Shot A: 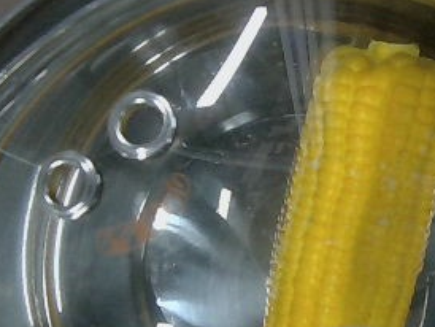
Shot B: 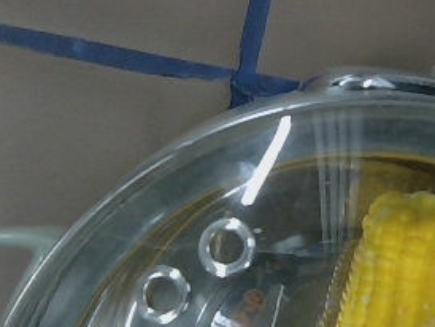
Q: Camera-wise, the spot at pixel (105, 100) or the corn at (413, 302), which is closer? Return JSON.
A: {"answer": "corn at (413, 302)"}
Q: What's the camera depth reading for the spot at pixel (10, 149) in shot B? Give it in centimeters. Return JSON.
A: {"answer_cm": 36.2}
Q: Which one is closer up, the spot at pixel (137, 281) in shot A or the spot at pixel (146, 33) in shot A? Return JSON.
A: {"answer": "spot at pixel (146, 33) in shot A"}
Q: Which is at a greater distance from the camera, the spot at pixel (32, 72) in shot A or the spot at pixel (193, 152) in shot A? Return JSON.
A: {"answer": "spot at pixel (193, 152) in shot A"}
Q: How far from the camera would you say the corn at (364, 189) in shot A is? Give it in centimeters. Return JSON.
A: {"answer_cm": 22.5}
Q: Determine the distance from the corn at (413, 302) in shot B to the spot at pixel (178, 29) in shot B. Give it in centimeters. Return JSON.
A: {"answer_cm": 17.3}
